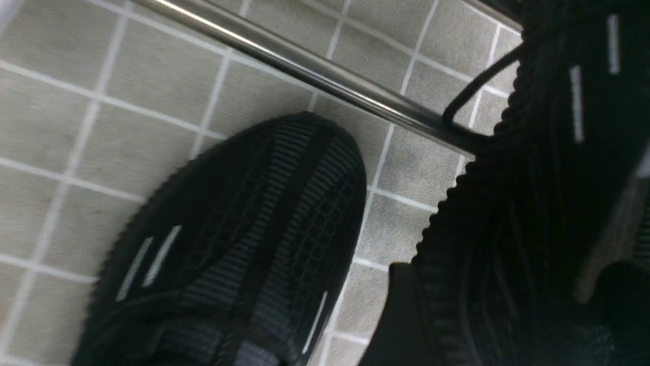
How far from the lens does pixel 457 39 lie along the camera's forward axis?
262 millimetres

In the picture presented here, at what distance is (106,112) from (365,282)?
162mm

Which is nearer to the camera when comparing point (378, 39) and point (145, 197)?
point (145, 197)

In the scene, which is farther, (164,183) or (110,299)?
(164,183)

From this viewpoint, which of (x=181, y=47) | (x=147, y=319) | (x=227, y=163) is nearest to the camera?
(x=147, y=319)

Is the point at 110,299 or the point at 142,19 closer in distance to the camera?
the point at 110,299

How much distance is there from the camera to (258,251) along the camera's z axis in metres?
0.172

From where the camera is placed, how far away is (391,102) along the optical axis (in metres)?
0.178

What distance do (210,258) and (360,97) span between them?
8.2 centimetres

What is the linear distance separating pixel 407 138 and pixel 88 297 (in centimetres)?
17.5

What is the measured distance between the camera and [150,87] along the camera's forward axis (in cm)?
21.5

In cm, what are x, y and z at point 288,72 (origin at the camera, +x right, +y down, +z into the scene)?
(-1.7, -4.4, 17.1)

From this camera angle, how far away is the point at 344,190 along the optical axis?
0.193 meters

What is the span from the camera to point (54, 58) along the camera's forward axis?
204mm

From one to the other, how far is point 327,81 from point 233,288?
8.3cm

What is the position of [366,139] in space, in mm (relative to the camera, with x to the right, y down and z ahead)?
(17, -28, 247)

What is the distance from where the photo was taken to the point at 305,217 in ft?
0.599

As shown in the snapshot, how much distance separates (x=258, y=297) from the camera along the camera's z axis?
0.167 metres

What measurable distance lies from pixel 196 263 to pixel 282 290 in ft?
0.107

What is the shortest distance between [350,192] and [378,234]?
0.062m

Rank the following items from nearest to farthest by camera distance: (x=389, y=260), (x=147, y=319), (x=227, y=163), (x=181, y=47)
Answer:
1. (x=147, y=319)
2. (x=227, y=163)
3. (x=181, y=47)
4. (x=389, y=260)

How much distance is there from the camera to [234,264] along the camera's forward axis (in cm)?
16.9

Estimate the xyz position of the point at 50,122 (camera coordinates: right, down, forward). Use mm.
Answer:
(-125, -30, 203)
